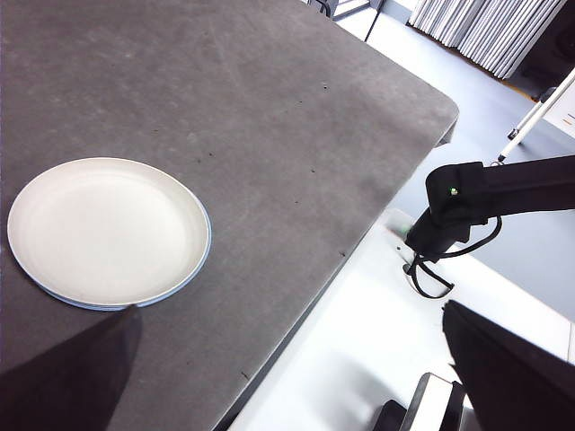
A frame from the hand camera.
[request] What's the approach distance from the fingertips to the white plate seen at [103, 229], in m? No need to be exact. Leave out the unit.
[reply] 0.34
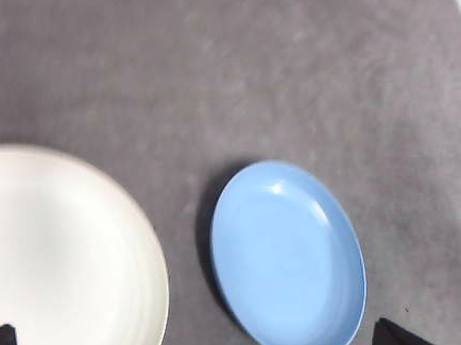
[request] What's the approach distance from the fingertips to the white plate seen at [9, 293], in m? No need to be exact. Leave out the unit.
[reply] 0.20
